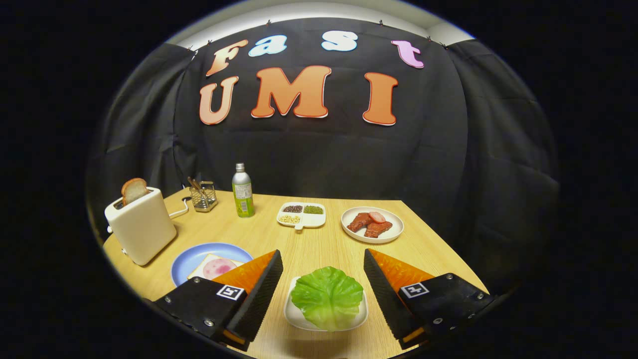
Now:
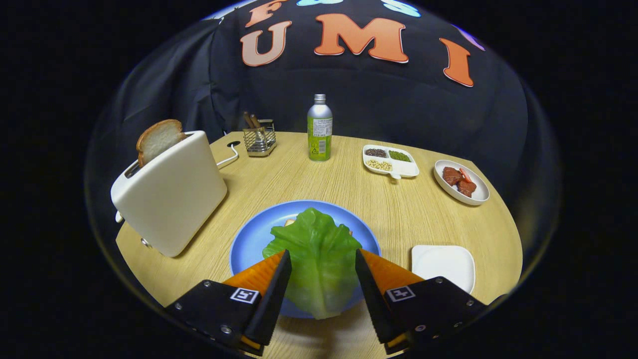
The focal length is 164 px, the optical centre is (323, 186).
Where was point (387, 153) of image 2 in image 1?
[303, 208]
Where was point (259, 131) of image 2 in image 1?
[201, 192]
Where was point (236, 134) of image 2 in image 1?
[190, 188]
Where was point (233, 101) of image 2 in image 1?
[191, 156]
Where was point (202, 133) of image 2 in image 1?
[159, 191]
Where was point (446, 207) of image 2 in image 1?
[345, 249]
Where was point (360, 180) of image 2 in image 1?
[271, 231]
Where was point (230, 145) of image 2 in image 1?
[183, 200]
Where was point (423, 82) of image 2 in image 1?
[342, 135]
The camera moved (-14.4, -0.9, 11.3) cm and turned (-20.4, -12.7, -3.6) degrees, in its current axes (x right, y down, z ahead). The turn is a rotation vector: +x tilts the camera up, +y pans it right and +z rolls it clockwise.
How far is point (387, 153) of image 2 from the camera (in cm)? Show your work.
In image 1: (303, 208)
Lens distortion: too large to triangulate
Estimated depth ≈ 47.4 cm
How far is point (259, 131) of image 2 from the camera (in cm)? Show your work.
In image 1: (201, 192)
Lens distortion: too large to triangulate
Estimated depth ≈ 40.8 cm
